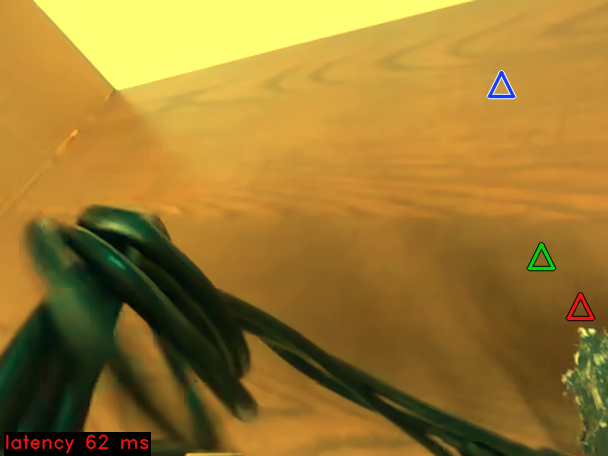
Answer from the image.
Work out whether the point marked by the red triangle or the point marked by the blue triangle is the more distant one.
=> That's the point marked by the blue triangle.
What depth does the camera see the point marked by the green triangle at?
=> Roughly 0.335 m from the viewpoint.
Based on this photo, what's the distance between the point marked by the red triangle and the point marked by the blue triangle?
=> ~0.256 m
